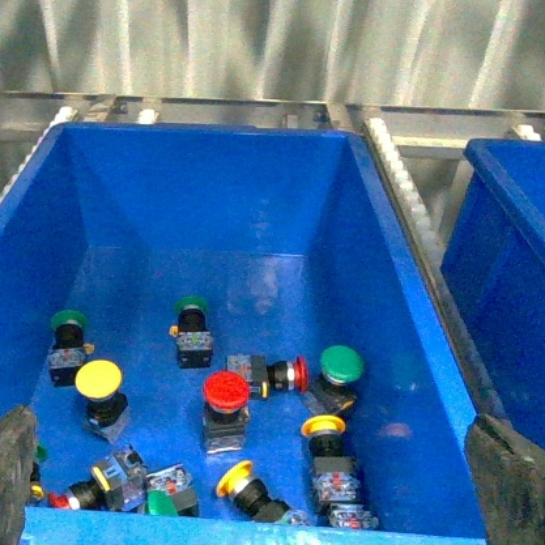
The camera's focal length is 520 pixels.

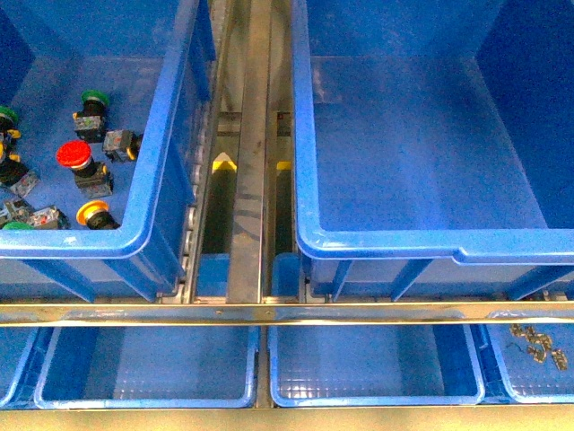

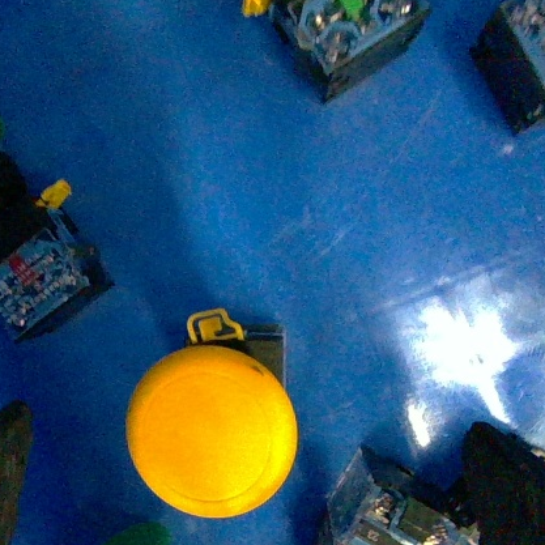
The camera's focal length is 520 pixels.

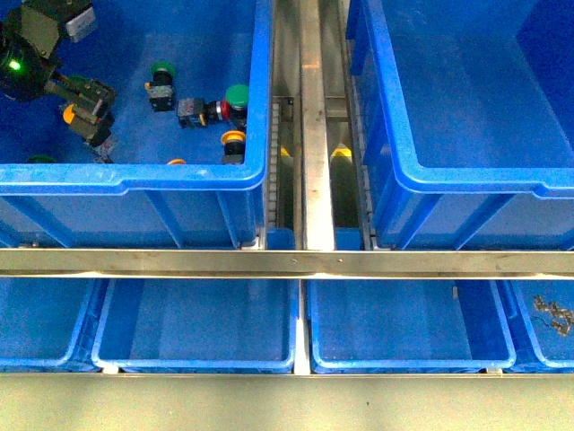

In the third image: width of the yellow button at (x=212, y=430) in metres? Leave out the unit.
0.037

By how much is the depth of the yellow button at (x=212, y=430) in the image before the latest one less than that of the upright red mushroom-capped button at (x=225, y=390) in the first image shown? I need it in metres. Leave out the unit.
0.330

